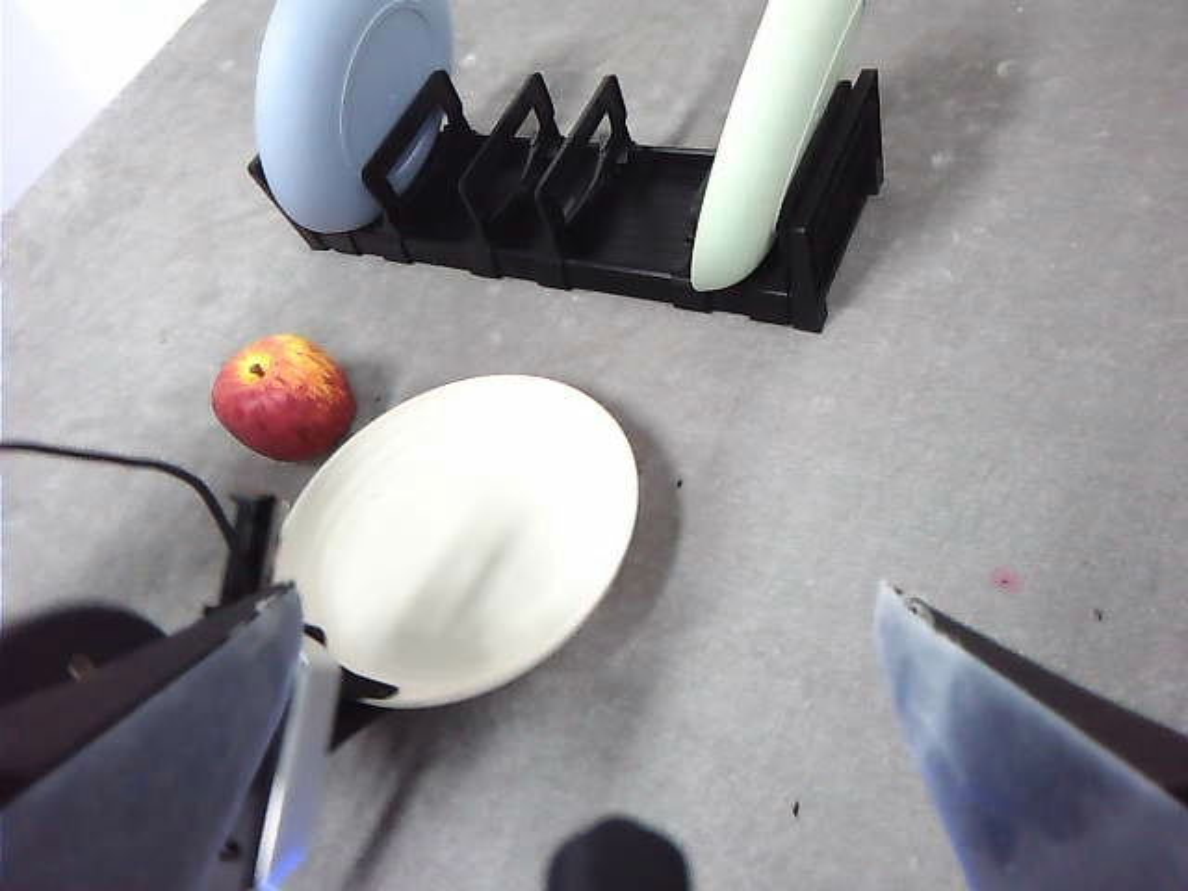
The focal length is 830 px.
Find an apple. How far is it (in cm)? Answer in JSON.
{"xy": [283, 398], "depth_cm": 48.0}
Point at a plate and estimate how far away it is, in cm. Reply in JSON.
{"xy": [459, 537], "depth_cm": 46.3}
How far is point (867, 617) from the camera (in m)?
0.38
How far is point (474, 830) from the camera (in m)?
0.38
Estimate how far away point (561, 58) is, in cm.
67.4
